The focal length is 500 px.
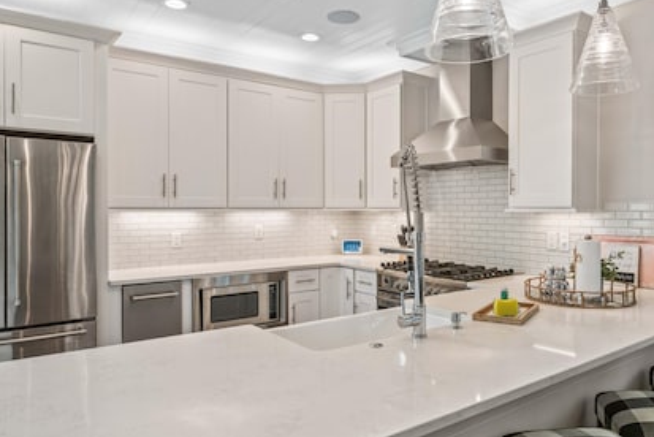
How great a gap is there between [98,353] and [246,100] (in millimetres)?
2950

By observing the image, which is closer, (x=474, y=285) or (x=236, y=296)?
(x=474, y=285)

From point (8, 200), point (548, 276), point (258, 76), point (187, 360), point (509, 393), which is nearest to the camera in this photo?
point (509, 393)

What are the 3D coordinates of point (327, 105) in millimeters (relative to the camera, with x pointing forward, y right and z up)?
(4619, 14, 1057)

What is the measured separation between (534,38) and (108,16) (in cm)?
296

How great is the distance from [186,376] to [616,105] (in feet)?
9.31

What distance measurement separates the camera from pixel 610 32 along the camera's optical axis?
6.32ft

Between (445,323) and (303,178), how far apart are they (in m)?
2.65

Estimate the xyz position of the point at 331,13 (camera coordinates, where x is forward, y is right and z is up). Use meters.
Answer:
(3.51, 0.04, 1.46)

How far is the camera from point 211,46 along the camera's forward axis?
14.1ft

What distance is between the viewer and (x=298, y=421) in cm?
106

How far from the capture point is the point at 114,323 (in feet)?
11.1

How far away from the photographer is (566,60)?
280 cm

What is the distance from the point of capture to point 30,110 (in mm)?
3082

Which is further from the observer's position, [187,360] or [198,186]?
[198,186]

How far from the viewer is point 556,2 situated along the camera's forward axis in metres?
3.10

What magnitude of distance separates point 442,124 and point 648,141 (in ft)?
4.78

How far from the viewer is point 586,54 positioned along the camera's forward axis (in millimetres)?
1988

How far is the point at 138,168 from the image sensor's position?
376cm

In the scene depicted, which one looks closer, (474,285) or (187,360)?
(187,360)

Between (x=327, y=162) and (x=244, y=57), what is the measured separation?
1.18 metres

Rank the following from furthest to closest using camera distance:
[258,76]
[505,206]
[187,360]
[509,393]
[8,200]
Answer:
1. [258,76]
2. [505,206]
3. [8,200]
4. [187,360]
5. [509,393]

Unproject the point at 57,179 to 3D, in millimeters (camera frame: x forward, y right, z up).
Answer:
(3090, -1559, 232)
